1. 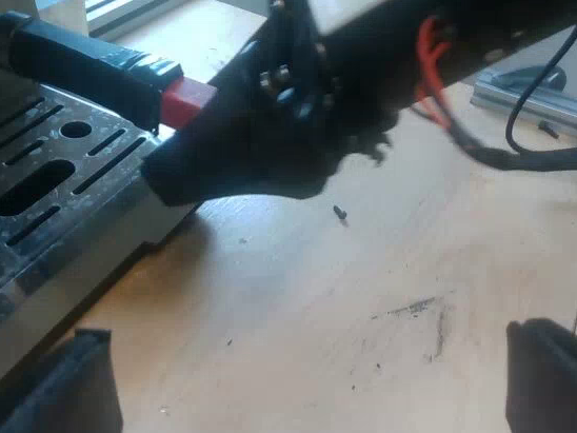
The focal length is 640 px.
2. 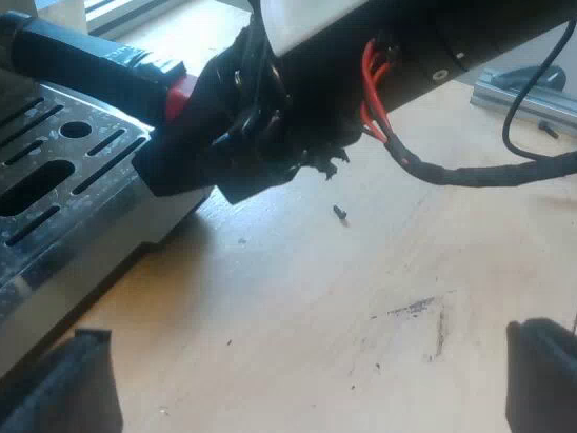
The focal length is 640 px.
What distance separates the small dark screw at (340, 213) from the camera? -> 46.2 centimetres
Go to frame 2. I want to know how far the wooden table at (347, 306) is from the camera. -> 39.5 centimetres
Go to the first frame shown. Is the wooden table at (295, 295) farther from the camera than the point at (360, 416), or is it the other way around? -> The wooden table at (295, 295)
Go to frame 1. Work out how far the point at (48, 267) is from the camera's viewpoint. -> 32.2 centimetres
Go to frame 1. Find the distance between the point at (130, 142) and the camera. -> 40.0 centimetres
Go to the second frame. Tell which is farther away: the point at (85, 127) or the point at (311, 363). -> The point at (85, 127)
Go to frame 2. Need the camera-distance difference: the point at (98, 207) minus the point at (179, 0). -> -35.0 centimetres
